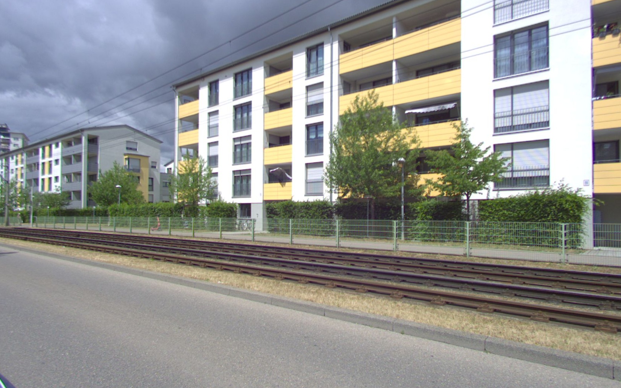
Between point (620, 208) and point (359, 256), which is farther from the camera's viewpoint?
point (620, 208)

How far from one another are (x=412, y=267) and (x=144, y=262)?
779 cm

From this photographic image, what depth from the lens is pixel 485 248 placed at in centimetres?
1395

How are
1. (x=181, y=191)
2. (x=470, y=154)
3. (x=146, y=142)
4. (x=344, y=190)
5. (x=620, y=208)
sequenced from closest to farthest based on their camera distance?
1. (x=470, y=154)
2. (x=620, y=208)
3. (x=344, y=190)
4. (x=181, y=191)
5. (x=146, y=142)

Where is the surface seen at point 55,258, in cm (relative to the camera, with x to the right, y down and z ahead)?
(-782, 191, 1126)

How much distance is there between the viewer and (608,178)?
1646cm

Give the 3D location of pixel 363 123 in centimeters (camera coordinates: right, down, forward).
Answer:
(284, -370, 2049)

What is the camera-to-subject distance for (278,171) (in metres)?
28.5

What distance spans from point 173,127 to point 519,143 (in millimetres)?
30535

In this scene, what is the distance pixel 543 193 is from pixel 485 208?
2238mm

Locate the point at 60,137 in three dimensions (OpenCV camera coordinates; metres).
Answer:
(-39.64, -8.74, 58.69)

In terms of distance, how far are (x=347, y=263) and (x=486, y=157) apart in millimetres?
12162

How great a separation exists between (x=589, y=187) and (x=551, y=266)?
9.08 m

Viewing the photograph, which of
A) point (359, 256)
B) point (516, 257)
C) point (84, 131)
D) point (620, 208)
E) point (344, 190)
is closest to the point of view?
point (516, 257)

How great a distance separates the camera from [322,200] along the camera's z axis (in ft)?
84.6

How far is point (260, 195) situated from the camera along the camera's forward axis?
29.5m

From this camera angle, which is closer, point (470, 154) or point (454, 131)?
point (470, 154)

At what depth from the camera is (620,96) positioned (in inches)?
644

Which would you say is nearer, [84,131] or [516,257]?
[516,257]

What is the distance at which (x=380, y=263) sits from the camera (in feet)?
34.6

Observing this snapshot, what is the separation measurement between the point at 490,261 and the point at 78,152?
198 ft

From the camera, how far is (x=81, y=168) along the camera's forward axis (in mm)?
54251

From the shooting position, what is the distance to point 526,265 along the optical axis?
1042cm
